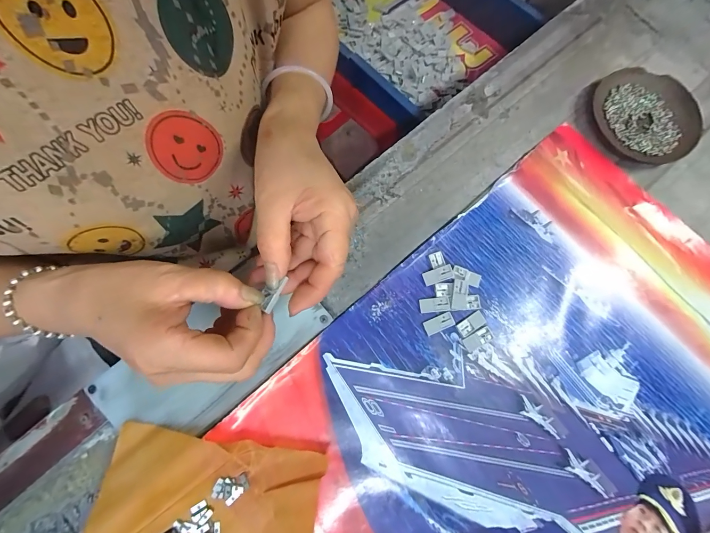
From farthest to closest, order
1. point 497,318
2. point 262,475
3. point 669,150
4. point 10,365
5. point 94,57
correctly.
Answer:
point 10,365 → point 669,150 → point 497,318 → point 262,475 → point 94,57

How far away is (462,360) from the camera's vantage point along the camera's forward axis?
287 millimetres

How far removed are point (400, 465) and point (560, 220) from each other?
28.3 centimetres

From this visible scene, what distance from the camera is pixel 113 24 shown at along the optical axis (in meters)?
0.167

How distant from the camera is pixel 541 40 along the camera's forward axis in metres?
0.375

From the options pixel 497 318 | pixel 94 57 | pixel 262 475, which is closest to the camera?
pixel 94 57

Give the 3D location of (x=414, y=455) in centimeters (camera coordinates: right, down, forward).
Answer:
(5.2, 16.4, 26.9)

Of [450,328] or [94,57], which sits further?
[450,328]

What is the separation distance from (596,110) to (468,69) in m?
0.293

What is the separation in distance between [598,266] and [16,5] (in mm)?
447

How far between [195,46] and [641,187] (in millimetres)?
434

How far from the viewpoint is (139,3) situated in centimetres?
16.6

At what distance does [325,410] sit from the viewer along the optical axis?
275 mm

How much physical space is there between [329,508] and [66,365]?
945 mm

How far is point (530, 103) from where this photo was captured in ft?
1.165

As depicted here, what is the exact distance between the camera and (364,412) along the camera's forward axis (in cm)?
27.5

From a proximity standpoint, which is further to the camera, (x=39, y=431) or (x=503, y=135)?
(x=503, y=135)

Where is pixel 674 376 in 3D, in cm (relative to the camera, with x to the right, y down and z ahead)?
(29.7, 10.2, 28.8)

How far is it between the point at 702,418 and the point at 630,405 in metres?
0.064

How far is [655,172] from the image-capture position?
1.128 ft

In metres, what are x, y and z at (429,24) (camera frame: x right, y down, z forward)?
(0.141, -0.456, 0.586)

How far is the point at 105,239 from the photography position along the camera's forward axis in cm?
21.7

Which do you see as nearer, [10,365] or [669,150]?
[669,150]
